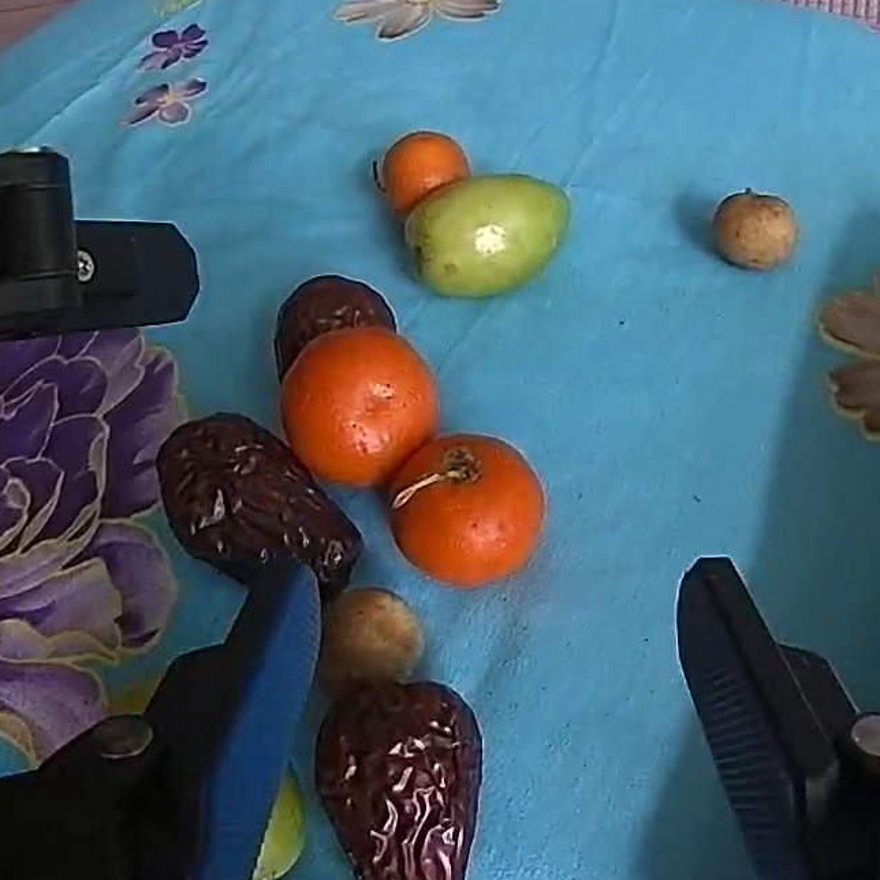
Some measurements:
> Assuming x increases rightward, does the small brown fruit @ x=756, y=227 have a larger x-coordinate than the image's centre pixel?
yes
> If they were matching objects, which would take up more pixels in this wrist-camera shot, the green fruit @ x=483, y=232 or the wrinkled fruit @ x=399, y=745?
the wrinkled fruit
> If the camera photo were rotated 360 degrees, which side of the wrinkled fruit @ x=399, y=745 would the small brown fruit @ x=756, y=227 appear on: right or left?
right
